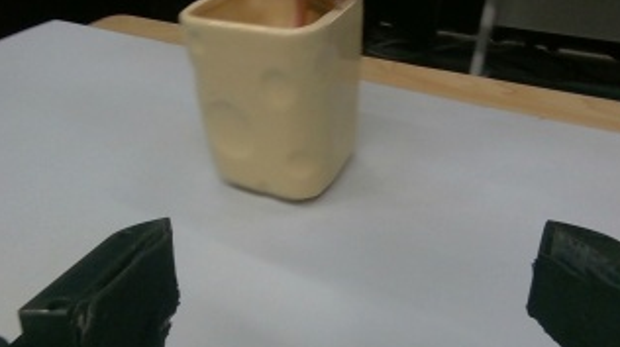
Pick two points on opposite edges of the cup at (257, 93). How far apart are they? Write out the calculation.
Physical span ≈ 9.6 cm
Endpoints: (197, 93), (358, 93)
Span in the image = 358 - 197 = 161 px
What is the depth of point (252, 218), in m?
0.268
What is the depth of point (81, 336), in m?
0.061
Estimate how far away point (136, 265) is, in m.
0.075
